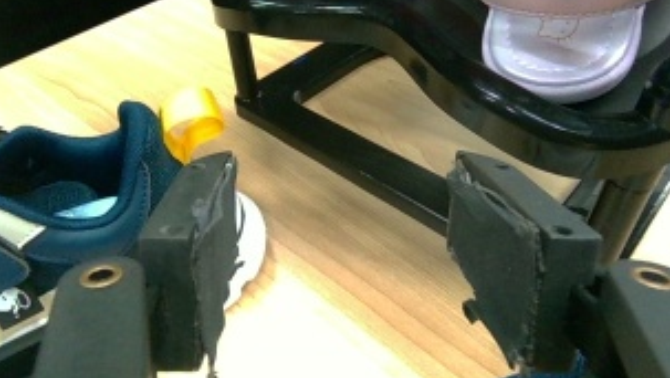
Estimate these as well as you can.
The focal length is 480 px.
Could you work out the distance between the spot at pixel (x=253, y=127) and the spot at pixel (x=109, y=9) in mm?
963 mm

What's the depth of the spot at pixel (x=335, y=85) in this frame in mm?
384 mm

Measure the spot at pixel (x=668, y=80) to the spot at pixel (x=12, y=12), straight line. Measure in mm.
1190 mm

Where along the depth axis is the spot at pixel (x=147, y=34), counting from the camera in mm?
476 mm

